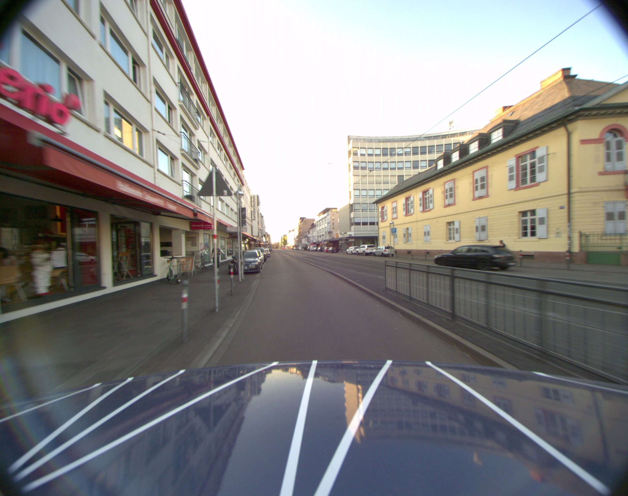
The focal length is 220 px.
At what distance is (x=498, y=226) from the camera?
17790mm

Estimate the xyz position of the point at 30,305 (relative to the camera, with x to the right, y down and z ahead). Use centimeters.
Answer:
(-664, 129, 513)

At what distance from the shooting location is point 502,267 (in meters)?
11.0

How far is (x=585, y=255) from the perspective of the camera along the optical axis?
12.9 m

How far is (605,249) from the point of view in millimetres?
13013

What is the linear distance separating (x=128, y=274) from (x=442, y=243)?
26.1 metres

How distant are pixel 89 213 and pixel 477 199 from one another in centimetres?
2489

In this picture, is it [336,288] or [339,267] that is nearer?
[336,288]

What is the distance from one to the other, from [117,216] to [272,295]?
19.4 ft

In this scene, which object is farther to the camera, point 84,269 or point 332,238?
point 332,238

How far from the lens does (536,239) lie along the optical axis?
15230 mm

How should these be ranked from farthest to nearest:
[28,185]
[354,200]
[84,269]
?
[354,200] → [84,269] → [28,185]

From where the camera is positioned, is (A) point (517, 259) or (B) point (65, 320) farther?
(A) point (517, 259)

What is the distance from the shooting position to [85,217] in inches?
262

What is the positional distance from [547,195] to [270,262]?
23.2 m

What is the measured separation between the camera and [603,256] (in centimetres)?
1222

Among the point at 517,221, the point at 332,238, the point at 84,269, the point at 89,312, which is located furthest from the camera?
the point at 332,238

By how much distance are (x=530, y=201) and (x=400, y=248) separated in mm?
16858

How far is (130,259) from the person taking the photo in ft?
29.6

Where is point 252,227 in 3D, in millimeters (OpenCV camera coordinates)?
(-14977, -5533, 52340)

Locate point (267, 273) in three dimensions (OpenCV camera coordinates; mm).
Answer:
(-3210, 1524, 14684)

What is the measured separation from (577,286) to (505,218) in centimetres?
1246

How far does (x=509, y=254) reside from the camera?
10.9 metres
